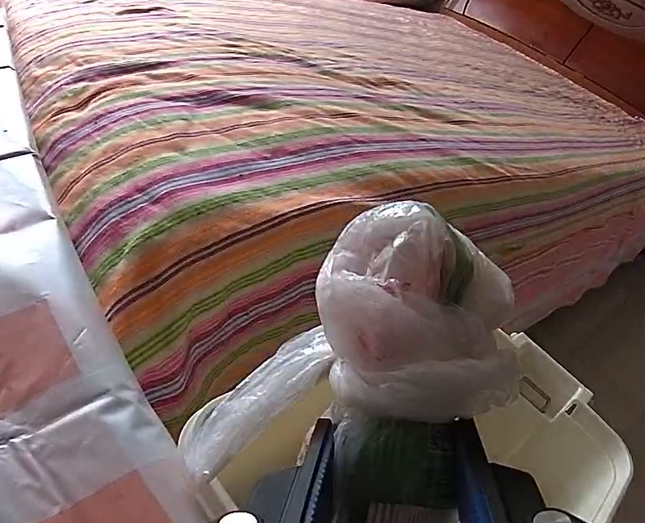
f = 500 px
[request] Estimate the real-world distance between the bin at column 588, row 459 and the knotted plastic bag at column 407, row 403. Report lengths in mm.
[reply] 230
[request] Based on this photo, what's the distance between the surface at column 579, row 246 and the surface at column 6, row 468? Report lengths in mm.
[reply] 908
[request] Kindly provide the distance between the surface at column 576, row 484 and the surface at column 104, row 344. Report lengths in mm.
[reply] 285
[request] Distance between the surface at column 240, row 249 and the surface at column 275, row 163 please
Report lengths in mm.
[reply] 111
[request] At what distance from the camera does the knotted plastic bag at column 407, row 403 appear? Report lengths in mm.
[reply] 103
[request] So how far away from us is the bin at column 588, row 459 in this picture? Report lengths in mm.
[reply] 257
[request] Quick one: the surface at column 6, row 468 or the surface at column 579, row 246, which is farther out from the camera?
[reply] surface at column 579, row 246
